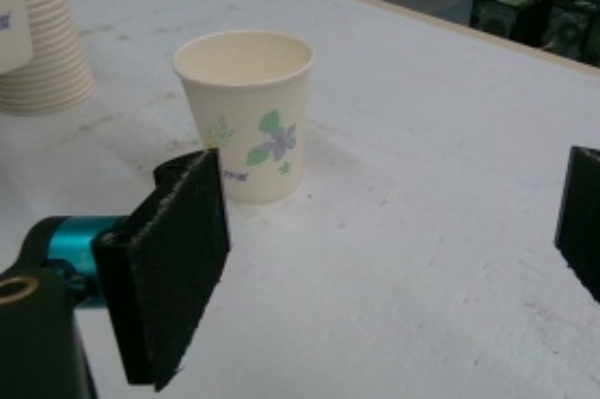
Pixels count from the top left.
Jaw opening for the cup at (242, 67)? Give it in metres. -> 0.057 m, roughly.
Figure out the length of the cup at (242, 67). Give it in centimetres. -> Looks like 9.9 cm.
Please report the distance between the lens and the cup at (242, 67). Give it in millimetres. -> Around 278 mm.
